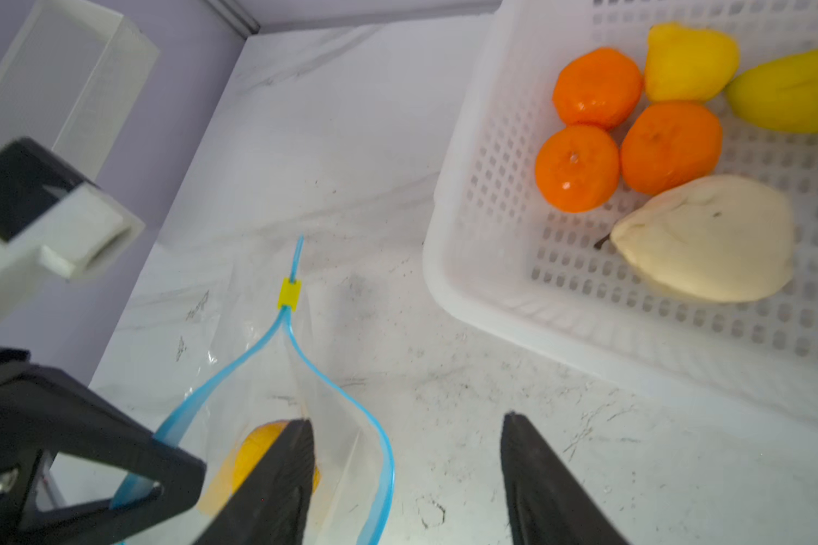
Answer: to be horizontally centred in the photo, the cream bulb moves left.
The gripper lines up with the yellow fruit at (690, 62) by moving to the right.
